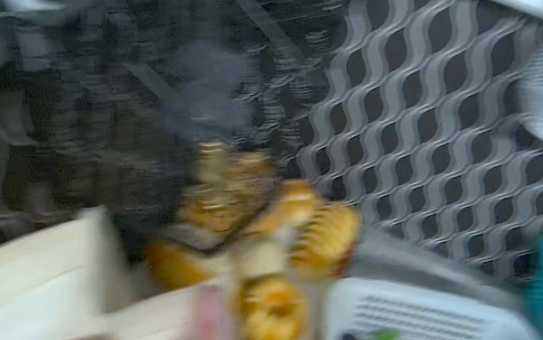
Along the viewing direction, how far away is the point at [450, 269] (centimeters)? No need to be exact. Leave out the unit.
69
So how far away from us is the point at [533, 97] in this picture (centimeters)? No need to be exact. Leave out the unit.
43
How do the point at [368, 149] and the point at [514, 50] compare, which is closer to the camera?
point at [514, 50]
Find the depth of the point at [407, 200]. [centimeters] No need to be exact. Leave out the unit.
68
Which is farther away in this picture, the point at [299, 217] or the point at [12, 83]?
point at [299, 217]
From the point at [368, 149], how far is the point at [407, 200] (centimeters)? No need to be exact. Leave out the unit.
11
